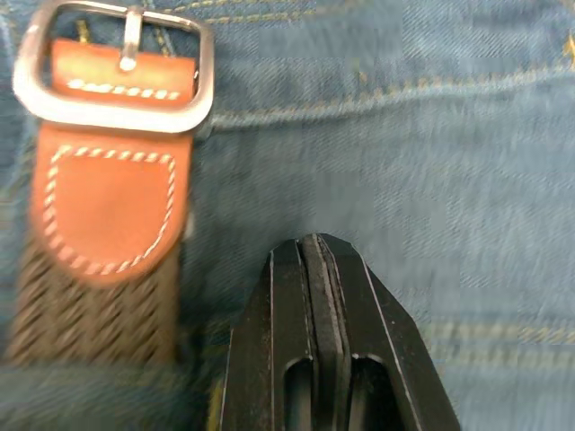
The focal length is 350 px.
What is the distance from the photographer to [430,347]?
0.098 meters

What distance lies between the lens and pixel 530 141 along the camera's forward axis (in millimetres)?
114

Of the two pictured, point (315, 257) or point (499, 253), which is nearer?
point (315, 257)

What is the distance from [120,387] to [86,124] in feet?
0.189

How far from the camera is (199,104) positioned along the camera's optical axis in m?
0.085

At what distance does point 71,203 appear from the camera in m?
0.080

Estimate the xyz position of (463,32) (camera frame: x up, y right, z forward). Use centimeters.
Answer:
(6.0, 5.8, 11.7)

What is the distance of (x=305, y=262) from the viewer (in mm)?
75

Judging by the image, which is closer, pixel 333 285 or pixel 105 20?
pixel 333 285

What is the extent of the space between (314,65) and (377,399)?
0.293ft

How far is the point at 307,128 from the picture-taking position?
0.102 m

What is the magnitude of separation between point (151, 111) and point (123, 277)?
1.52 inches

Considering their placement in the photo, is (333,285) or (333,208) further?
(333,208)

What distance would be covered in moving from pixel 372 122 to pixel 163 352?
0.083 metres

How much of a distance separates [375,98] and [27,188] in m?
0.099

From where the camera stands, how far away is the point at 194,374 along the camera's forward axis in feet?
0.253

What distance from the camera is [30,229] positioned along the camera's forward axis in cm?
8.0

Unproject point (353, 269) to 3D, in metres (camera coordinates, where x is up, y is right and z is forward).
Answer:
(-0.012, 0.013, 0.072)

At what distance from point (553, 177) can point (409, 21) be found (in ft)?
0.224

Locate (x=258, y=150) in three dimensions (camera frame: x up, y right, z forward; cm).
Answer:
(1.7, -0.8, 10.0)

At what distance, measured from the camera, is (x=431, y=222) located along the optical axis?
105 millimetres
